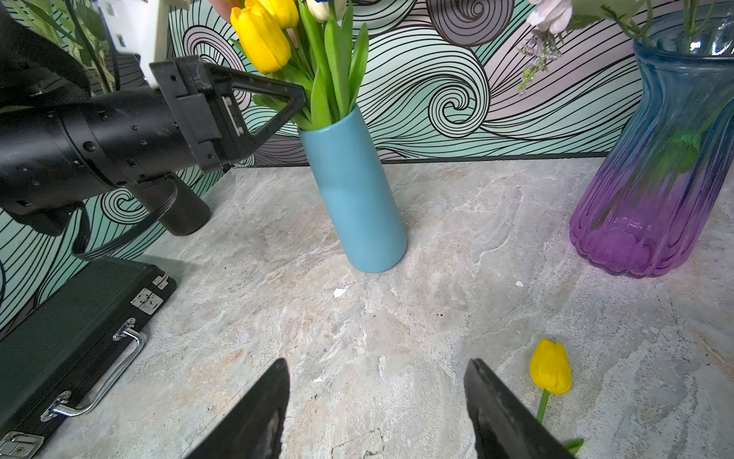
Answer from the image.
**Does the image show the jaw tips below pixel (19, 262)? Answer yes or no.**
yes

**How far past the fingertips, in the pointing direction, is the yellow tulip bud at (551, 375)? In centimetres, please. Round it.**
approximately 10 centimetres

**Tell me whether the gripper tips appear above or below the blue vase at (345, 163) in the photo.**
below

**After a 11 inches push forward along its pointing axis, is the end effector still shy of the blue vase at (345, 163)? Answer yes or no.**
no

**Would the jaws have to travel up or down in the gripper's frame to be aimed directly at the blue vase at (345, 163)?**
up

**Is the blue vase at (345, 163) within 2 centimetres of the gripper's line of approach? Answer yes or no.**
no

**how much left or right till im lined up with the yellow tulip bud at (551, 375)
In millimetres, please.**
right: 167 millimetres

